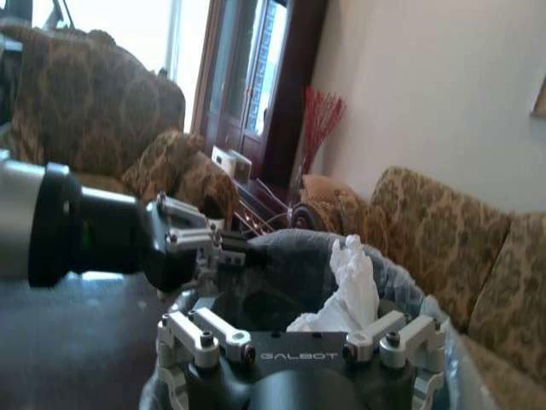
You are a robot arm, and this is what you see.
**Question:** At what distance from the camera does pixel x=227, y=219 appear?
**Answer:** Around 159 cm

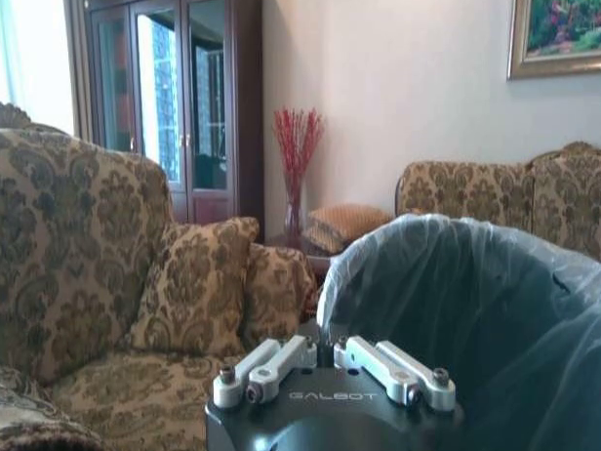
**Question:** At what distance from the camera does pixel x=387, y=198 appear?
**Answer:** Around 238 cm

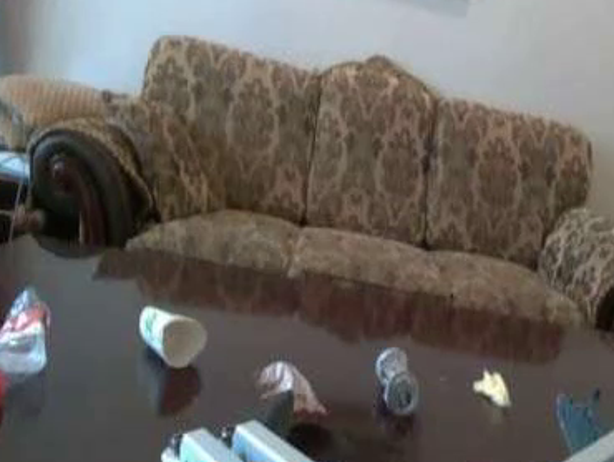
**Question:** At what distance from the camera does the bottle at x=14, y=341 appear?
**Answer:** Around 84 cm

